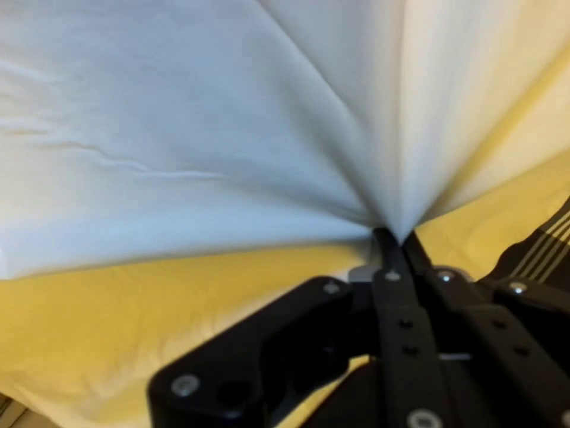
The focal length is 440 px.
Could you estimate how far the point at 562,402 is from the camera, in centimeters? 7.0 centimeters
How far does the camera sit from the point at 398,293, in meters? 0.117 meters
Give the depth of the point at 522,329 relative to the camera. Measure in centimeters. 9.4 centimeters
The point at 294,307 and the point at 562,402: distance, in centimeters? 6.1 centimeters
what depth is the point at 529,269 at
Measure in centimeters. 48.8 centimeters
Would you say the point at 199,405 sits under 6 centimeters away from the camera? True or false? false
